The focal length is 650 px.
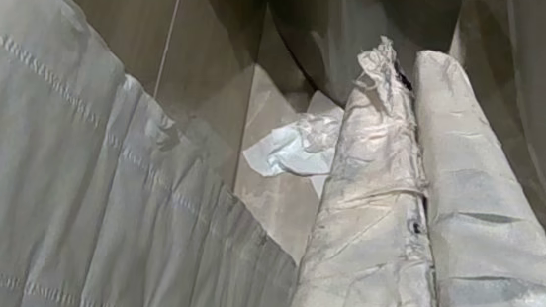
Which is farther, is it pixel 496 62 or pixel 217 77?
pixel 496 62

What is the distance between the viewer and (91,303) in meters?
0.214

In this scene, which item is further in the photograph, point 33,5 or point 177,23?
point 177,23

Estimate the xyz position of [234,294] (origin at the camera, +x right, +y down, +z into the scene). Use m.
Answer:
(-0.020, 0.078, 0.371)

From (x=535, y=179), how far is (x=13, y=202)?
25.39 inches

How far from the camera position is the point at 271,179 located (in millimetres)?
748

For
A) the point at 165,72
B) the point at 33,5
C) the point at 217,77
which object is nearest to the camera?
the point at 33,5

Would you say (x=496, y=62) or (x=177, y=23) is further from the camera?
(x=496, y=62)

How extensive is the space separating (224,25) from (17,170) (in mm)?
514

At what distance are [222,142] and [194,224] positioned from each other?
0.393m

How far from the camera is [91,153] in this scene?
203 mm

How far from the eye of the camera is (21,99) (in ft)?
0.538

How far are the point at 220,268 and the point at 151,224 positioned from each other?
9.6 cm

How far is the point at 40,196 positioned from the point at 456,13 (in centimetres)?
56.1

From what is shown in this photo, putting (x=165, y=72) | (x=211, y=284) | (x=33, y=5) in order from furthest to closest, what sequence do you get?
(x=165, y=72) → (x=211, y=284) → (x=33, y=5)

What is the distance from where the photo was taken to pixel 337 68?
670mm

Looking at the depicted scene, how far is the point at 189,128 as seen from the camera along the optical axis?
1.928 ft

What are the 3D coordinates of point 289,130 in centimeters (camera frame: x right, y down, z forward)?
(2.1, -2.8, 76.0)

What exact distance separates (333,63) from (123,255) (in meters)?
0.462

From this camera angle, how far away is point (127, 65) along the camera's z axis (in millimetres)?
446

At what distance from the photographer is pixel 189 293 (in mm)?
303

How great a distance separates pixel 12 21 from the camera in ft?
0.518

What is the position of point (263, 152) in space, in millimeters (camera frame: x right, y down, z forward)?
(-9, -3, 757)
